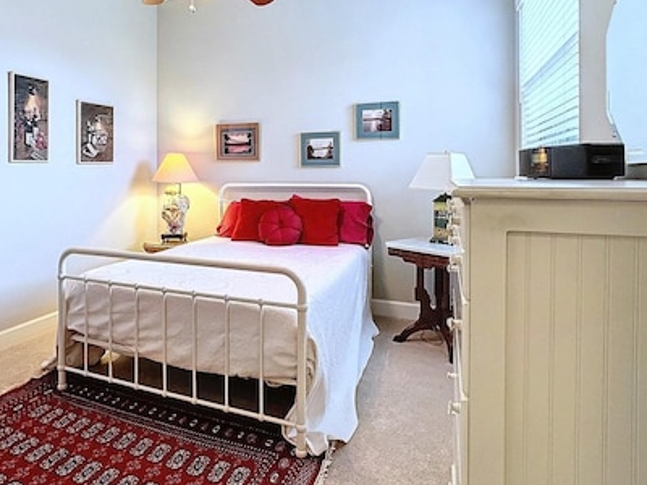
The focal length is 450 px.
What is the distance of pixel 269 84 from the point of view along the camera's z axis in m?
3.84

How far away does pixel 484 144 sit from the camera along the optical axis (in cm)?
353

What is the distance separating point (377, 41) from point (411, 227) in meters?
1.51

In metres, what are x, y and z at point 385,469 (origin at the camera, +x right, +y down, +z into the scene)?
(0.22, 0.88, 1.98)

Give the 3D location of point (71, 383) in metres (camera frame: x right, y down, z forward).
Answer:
(-1.38, 0.77, 2.39)

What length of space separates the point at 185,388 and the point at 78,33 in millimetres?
2777

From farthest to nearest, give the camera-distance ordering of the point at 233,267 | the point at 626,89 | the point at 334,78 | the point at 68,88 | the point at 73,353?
the point at 334,78
the point at 68,88
the point at 73,353
the point at 233,267
the point at 626,89

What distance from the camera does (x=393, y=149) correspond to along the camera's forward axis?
3679 mm

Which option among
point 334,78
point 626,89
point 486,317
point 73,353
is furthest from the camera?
point 334,78

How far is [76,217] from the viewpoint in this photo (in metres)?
3.35

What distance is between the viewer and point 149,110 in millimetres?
4057

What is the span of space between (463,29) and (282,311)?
2.68 metres

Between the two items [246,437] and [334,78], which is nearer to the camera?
[246,437]

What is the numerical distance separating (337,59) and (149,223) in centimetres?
232

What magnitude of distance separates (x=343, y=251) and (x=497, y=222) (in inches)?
90.9

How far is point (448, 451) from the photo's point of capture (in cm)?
215

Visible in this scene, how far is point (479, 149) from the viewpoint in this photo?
11.6ft

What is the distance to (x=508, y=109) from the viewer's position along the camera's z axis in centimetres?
345

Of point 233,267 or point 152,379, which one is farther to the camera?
point 152,379

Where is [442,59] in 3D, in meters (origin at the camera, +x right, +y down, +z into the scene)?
(0.88, -1.41, 3.50)

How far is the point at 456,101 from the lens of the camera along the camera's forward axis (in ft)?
11.6

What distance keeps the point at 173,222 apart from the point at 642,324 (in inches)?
137

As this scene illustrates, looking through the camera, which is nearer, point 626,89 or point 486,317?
point 486,317
